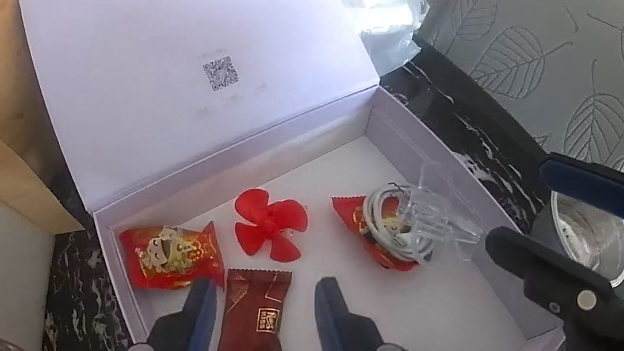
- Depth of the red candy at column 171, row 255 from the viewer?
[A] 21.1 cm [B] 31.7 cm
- A
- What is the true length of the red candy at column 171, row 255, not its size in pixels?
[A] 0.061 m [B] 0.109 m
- A
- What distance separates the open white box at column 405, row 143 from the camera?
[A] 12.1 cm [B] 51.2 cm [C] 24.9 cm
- C
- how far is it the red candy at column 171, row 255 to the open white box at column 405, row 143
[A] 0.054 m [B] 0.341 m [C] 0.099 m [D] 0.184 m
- D
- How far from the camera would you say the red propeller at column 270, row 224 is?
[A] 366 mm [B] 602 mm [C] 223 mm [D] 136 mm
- C
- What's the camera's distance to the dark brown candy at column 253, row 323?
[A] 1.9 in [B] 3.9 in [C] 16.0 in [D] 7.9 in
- D
